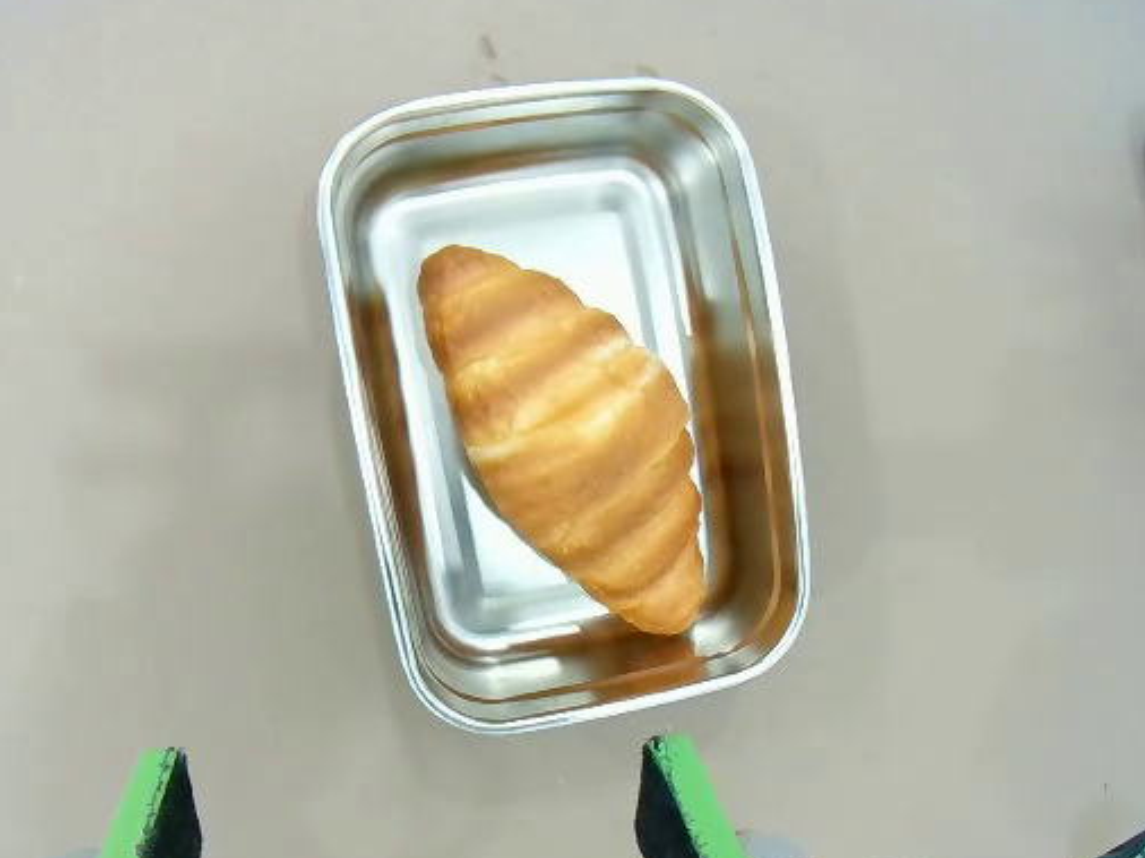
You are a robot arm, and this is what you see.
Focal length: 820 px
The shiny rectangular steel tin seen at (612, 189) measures 13.9 centimeters across.
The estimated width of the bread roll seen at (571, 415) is 6.9 centimeters.
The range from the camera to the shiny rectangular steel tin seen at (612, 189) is 26.8 centimeters.
